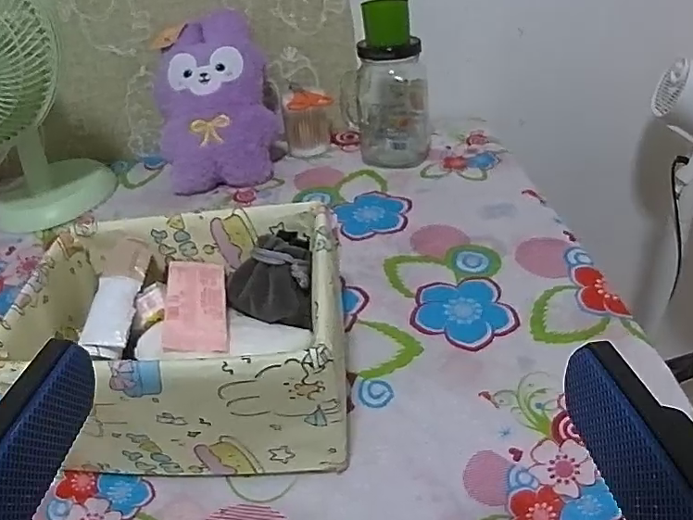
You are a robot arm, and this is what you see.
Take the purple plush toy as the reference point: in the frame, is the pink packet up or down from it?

down

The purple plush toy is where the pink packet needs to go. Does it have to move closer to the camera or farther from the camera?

farther

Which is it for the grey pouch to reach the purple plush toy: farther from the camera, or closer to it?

farther

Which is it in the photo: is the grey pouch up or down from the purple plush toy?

down

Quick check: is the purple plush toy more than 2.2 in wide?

yes

